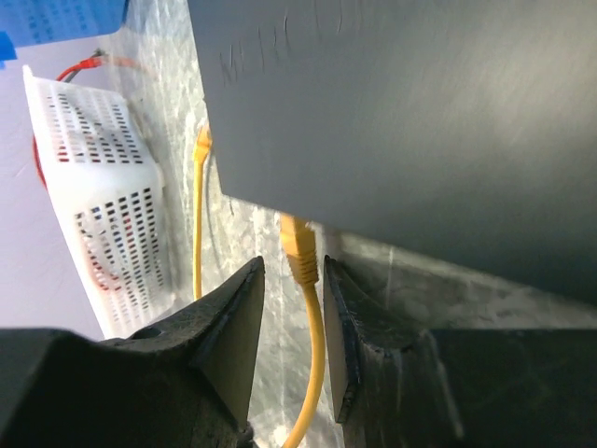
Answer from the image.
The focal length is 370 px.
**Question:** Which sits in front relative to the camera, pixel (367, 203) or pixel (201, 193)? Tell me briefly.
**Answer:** I'd say pixel (367, 203).

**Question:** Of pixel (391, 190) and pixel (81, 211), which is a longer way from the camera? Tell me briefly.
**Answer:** That would be pixel (81, 211).

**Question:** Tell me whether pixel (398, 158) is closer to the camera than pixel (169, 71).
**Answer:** Yep.

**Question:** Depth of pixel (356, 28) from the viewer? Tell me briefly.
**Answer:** Around 7.7cm.

